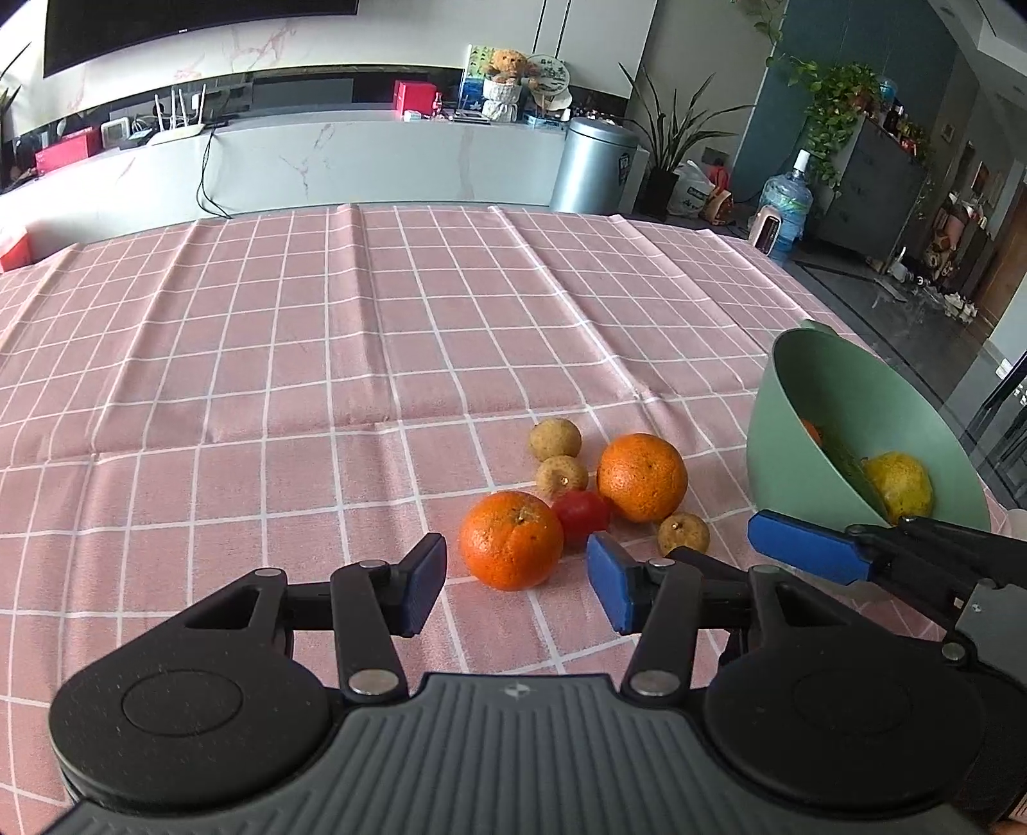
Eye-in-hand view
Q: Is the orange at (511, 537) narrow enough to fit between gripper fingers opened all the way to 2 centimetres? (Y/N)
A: N
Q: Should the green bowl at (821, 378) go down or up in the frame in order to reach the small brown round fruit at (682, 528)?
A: down
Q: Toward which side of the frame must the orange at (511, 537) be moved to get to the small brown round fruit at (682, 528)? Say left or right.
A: right
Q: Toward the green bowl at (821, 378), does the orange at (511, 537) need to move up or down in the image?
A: up
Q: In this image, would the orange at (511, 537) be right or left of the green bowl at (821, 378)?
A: left
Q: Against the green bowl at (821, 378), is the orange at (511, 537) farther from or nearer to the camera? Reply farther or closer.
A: closer
